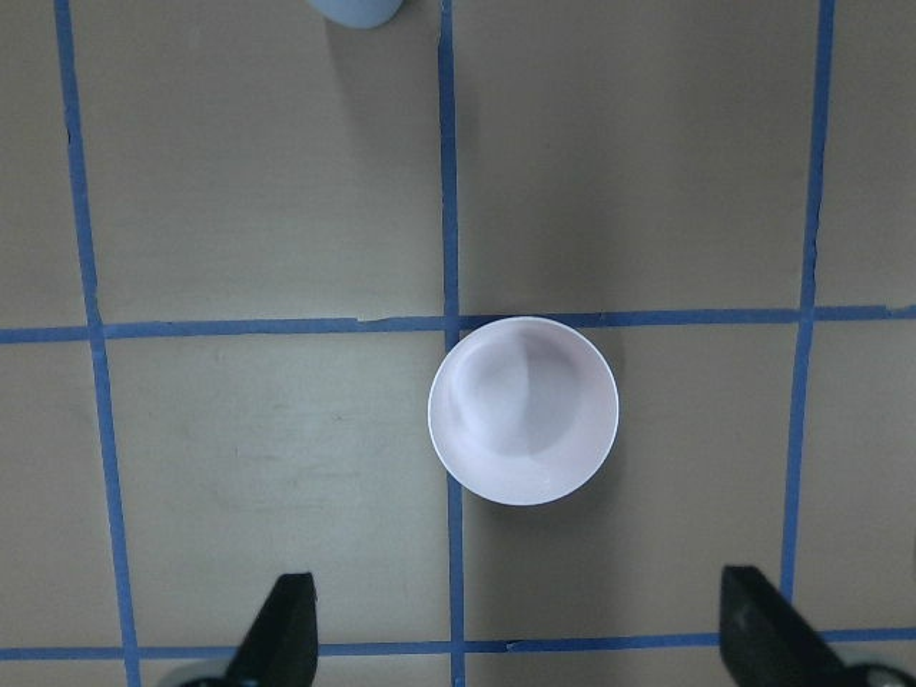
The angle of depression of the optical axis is 81 degrees.
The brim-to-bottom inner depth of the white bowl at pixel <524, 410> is 4.2 centimeters.
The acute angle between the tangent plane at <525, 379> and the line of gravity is 88 degrees.
